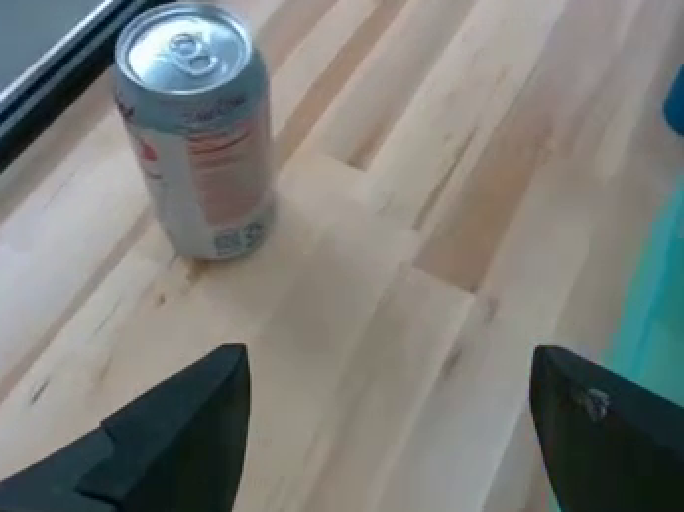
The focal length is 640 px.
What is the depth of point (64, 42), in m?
0.415
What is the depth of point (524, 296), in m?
0.348
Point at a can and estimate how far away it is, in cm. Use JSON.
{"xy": [191, 76], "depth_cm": 25.3}
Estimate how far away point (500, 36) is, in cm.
45.0
